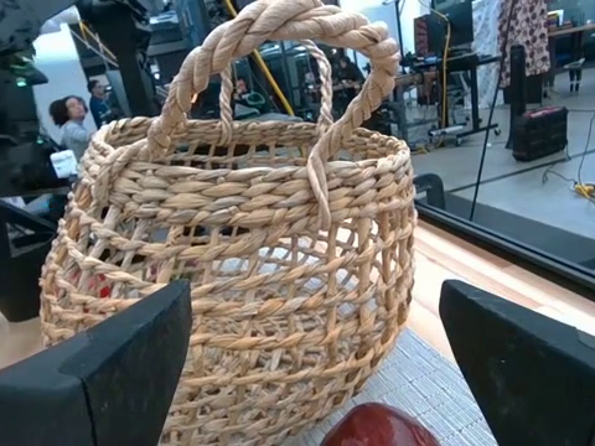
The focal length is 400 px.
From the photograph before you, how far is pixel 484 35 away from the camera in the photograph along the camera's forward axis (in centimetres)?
430.6

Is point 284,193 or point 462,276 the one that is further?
point 462,276

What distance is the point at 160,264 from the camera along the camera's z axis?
17.6 centimetres

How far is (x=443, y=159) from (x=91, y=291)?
4494 mm

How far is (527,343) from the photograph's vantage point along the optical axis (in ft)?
0.251

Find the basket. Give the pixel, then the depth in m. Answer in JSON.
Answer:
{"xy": [244, 248], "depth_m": 0.174}

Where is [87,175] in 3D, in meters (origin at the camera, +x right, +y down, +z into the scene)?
(-0.102, -0.023, 0.192)

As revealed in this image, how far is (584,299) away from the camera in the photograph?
0.380 m

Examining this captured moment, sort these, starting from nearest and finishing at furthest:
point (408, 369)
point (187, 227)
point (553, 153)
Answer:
1. point (187, 227)
2. point (408, 369)
3. point (553, 153)

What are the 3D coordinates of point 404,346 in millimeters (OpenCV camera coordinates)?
(96, 111, 362)

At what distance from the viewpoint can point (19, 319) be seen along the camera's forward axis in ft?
1.823

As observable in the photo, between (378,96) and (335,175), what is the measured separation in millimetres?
45

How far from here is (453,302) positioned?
0.103m

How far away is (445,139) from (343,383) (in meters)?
4.949

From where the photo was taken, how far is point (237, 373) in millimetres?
180

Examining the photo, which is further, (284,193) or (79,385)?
(284,193)

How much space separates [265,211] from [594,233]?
266.6cm

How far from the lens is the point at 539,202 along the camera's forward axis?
110.07 inches
